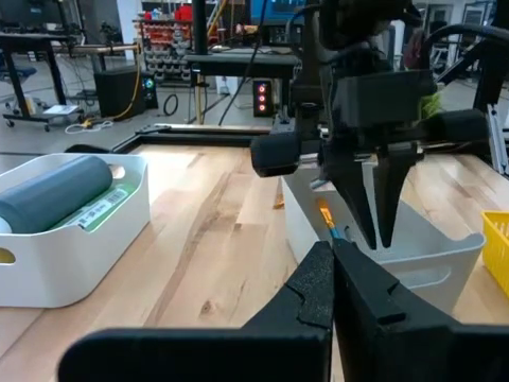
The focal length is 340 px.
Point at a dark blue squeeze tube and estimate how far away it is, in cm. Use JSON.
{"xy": [46, 196], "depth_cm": 33.7}
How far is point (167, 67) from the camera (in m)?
3.74
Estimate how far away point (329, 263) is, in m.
0.09
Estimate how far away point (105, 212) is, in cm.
37.4
